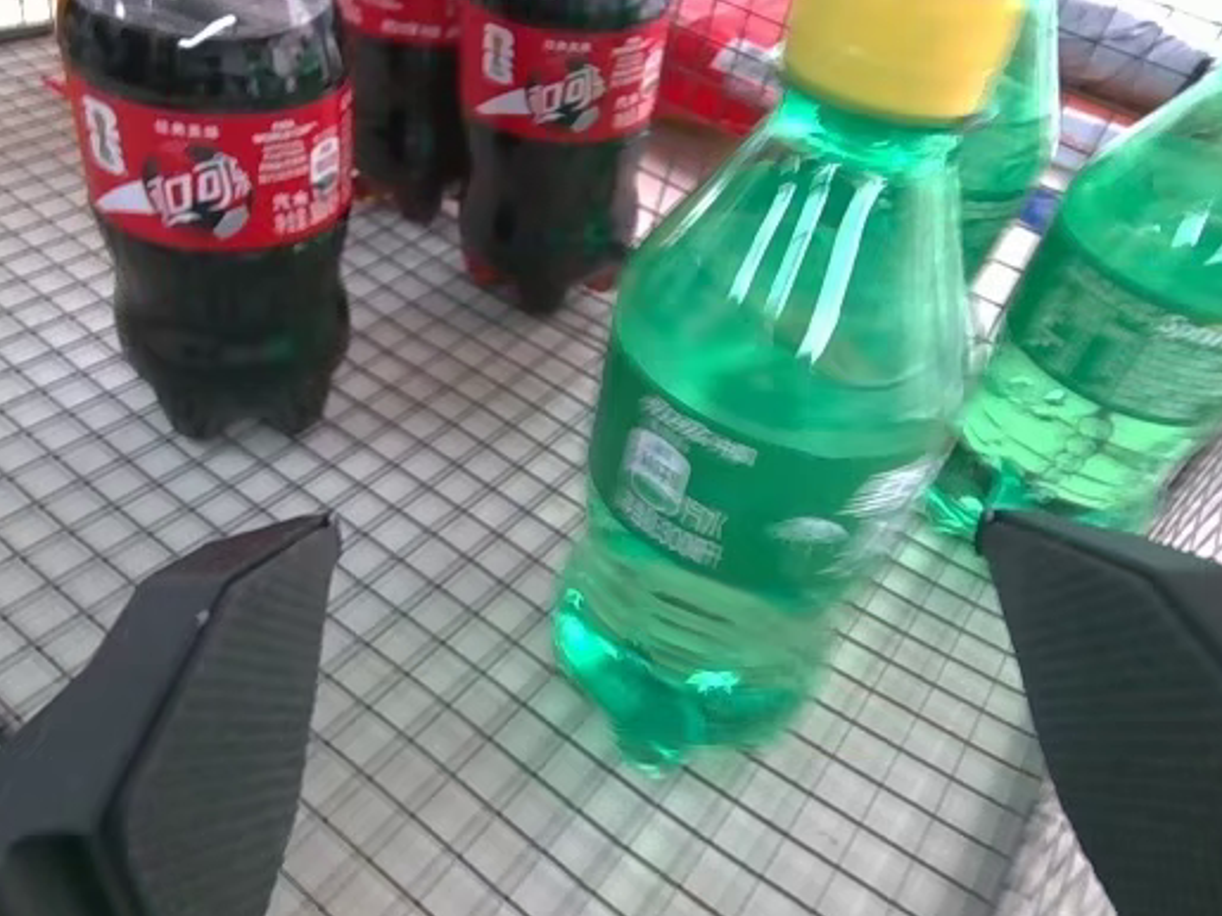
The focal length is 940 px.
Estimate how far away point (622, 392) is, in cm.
15.9
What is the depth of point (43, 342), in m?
0.286
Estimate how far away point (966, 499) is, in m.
0.266
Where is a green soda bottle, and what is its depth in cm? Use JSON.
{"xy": [786, 357], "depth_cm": 14.2}
